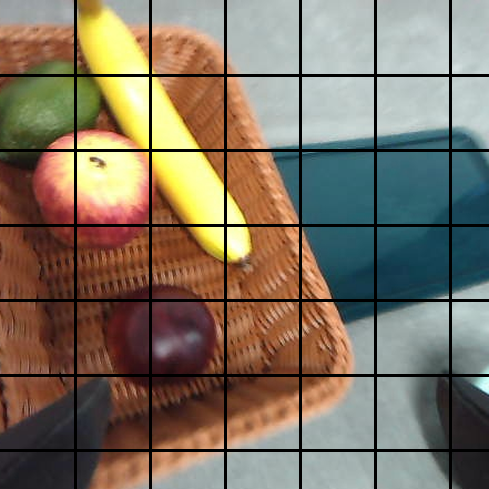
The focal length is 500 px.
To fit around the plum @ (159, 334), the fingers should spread 6.0 cm.
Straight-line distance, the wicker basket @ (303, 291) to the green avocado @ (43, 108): 19.8 cm.
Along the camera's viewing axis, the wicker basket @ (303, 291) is 32.8 cm out.
